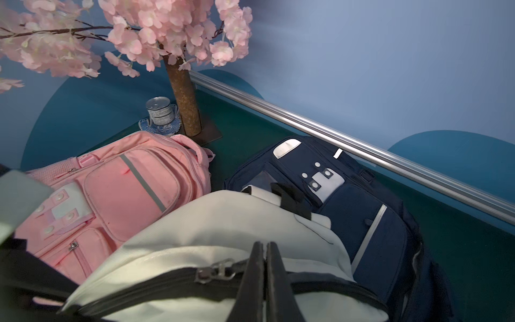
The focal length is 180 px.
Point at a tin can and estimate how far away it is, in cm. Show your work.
Pixel: (158, 105)
Opposite edges: (155, 97), (164, 124)
Apparent size = √((164 − 155)² + (124 − 97)²) = 28 px
Physical size ≈ 9.8 cm
Distance = focal length × physical size ÷ apparent size = 180 × 9.8 ÷ 28 = 63.0 cm
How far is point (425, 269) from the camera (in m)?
0.34
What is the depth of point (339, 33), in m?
0.42
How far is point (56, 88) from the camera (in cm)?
49.0
